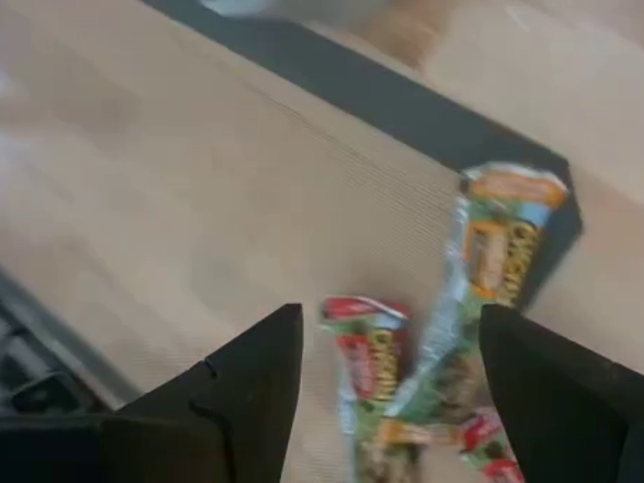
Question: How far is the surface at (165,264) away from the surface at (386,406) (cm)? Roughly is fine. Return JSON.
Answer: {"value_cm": 17}

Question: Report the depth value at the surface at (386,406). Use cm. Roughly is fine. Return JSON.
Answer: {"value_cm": 22}

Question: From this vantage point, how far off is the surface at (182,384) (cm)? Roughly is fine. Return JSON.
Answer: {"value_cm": 7}

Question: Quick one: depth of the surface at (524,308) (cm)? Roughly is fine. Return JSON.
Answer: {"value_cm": 20}

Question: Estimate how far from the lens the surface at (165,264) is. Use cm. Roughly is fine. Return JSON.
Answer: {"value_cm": 30}

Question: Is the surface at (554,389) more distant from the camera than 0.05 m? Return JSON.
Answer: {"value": true}

